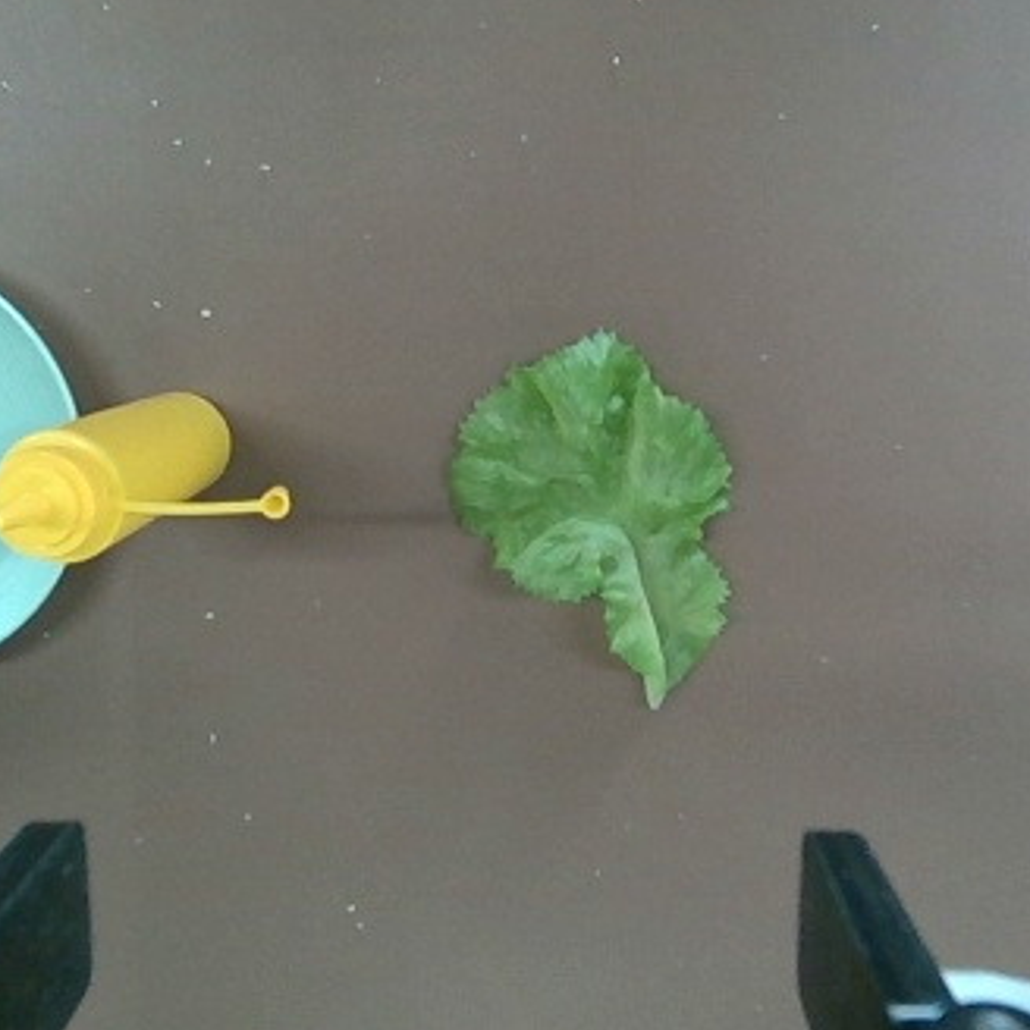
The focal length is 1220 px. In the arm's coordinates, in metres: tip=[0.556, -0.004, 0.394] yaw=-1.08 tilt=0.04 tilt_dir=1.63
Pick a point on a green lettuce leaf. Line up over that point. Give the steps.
Green lettuce leaf: pixel (598, 488)
Spot straight below the gripper: (535, 464)
Offset right in the image ≈ 0.028 m
Offset up in the image ≈ -0.011 m
Image right, in the arm's axes = (cos(yaw), sin(yaw)) = (cos(-1.08), sin(-1.08)) = (0.471, -0.882)
Image up, in the arm's axes = (-sin(yaw), cos(yaw)) = (0.882, 0.471)
Move = offset right * image right + offset up * image up = 0.028 * (0.471, -0.882) + (-0.011) * (0.882, 0.471) = (0.003, -0.030) m
New position = tip + move = (0.556, -0.004) + (0.003, -0.030) = (0.559, -0.034) m
Distance to move = sqrt(0.003^2 + (-0.030)^2) = 0.030 m
Already lined up (within 0.02 m)? 0.030 >= 0.02, so no
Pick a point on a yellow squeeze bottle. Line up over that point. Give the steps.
Yellow squeeze bottle: pixel (111, 475)
Spot straight below the gripper: (535, 464)
Offset right in the image ≈ -0.141 m
Offset up in the image ≈ 0.016 m
Image right, in the arm's axes = (cos(yaw), sin(yaw)) = (cos(-1.08), sin(-1.08)) = (0.471, -0.882)
Image up, in the arm's axes = (-sin(yaw), cos(yaw)) = (0.882, 0.471)
Move = offset right * image right + offset up * image up = -0.141 * (0.471, -0.882) + 0.016 * (0.882, 0.471) = (-0.052, 0.132) m
New position = tip + move = (0.556, -0.004) + (-0.052, 0.132) = (0.504, 0.128) m
Distance to move = sqrt((-0.052)^2 + 0.132^2) = 0.142 m
Already lined up (within 0.02 m)? 0.142 >= 0.02, so no
